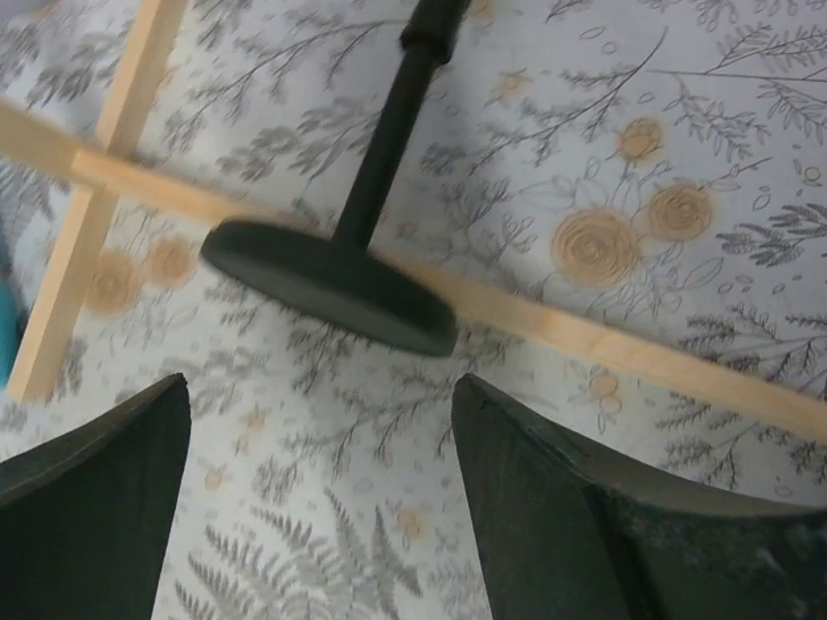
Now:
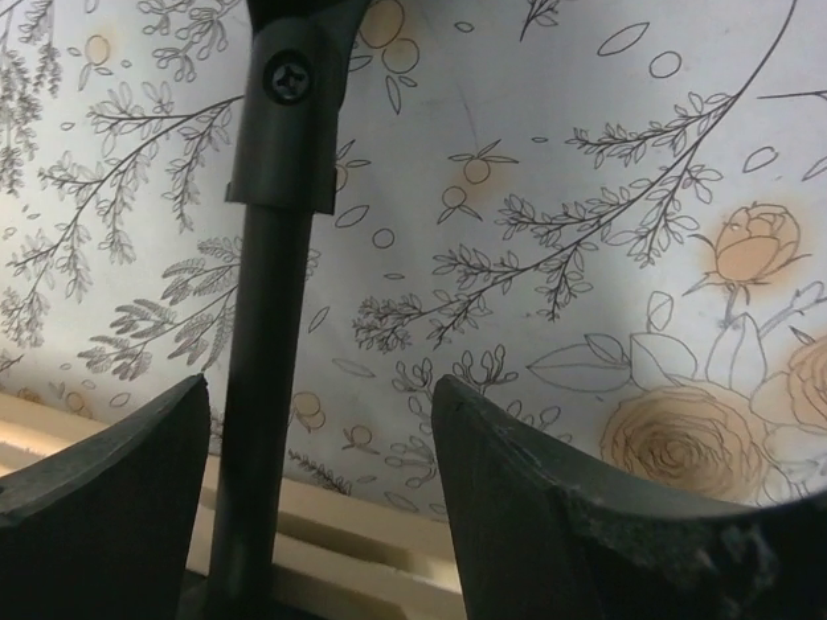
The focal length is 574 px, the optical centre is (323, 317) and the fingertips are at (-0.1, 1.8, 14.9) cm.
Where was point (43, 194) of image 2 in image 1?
[232, 54]
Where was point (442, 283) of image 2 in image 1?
[480, 139]
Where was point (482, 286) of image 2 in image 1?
[502, 143]
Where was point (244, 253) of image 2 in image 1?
[395, 80]
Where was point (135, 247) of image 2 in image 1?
[288, 95]
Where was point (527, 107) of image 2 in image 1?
[542, 55]
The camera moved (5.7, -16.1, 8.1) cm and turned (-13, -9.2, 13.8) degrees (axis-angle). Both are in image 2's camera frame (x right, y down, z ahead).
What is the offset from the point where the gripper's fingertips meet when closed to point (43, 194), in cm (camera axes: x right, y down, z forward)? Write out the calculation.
In image 1: (232, 54)
Lens distortion: small
With the camera's turn undone = (232, 54) rotated by (13, 9.2, -13.8) degrees = (235, -92)
Parallax in y = -92 - 194 = -286 px
Pixels from centre = -92 - 317 = -409 px
Depth = (focal length · move down - pixels from centre · move ahead) / parallax = (574 · (-16.1) - (-409) · 8.1) / (-286) = (-9241.4 - (-3312.9)) / (-286) = -5928.5 / (-286) = 20.7 cm
Right of the camera = (x - centre x) · depth / focal length = (43 - 323) · 20.7 / 574 = -10.1 cm
Down from the camera = (y - centre y) · depth / focal length = (194 - 317) · 20.7 / 574 = -4.4 cm
Offset = (right, down, depth) - fingertips = (-10.1, -4.4, 20.7) - (-0.1, 1.8, 14.9) = (-10.0, -6.2, 5.8) cm
Would the fingertips close on that exact spot? no
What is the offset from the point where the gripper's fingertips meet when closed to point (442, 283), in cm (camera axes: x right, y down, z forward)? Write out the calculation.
In image 1: (480, 139)
Lens distortion: small
With the camera's turn undone = (480, 139) rotated by (13, 9.2, -13.8) degrees = (535, -85)
Parallax in y = -85 - 283 = -368 px
Pixels from centre = -85 - 317 = -402 px
Depth = (focal length · move down - pixels from centre · move ahead) / parallax = (574 · (-16.1) - (-402) · 8.1) / (-368) = (-9241.4 - (-3256.2)) / (-368) = -5985.2 / (-368) = 16.3 cm
Right of the camera = (x - centre x) · depth / focal length = (442 - 323) · 16.3 / 574 = 3.4 cm
Down from the camera = (y - centre y) · depth / focal length = (283 - 317) · 16.3 / 574 = -1.0 cm
Offset = (right, down, depth) - fingertips = (3.4, -1.0, 16.3) - (-0.1, 1.8, 14.9) = (3.5, -2.8, 1.4) cm
Would the fingertips close on that exact spot? no
